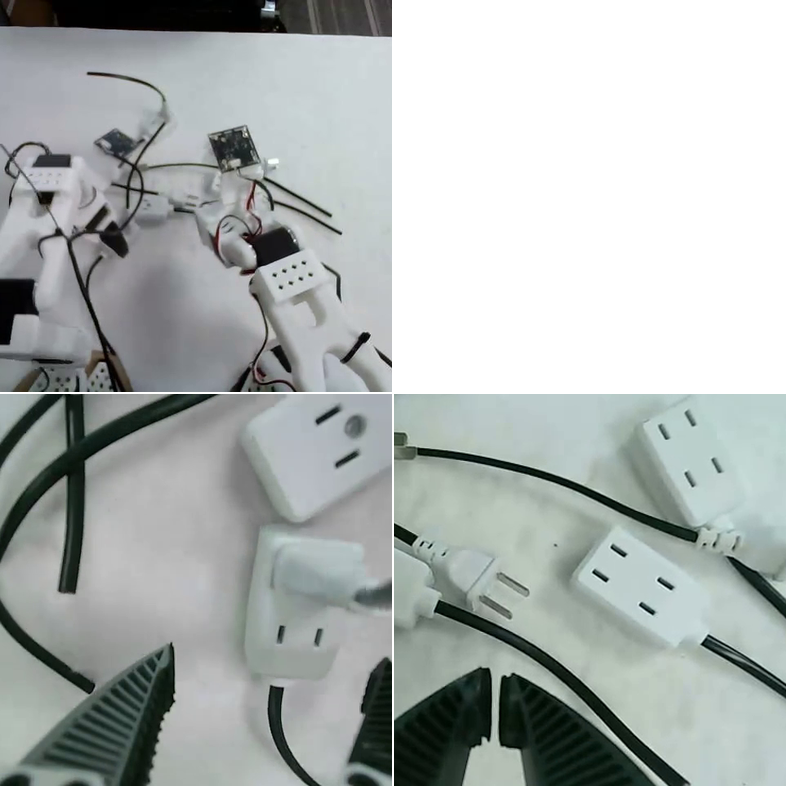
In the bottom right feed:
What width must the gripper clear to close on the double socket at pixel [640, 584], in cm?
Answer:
Around 3.0 cm, I'd say.
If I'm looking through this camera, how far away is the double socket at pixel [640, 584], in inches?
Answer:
Depth: 7.4 in.
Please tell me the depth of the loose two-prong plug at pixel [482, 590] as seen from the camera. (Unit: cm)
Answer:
About 20.4 cm.
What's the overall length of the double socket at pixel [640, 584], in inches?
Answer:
Probably 2.3 in.
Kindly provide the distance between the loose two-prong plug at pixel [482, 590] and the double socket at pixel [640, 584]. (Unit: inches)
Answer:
Roughly 2.6 in.
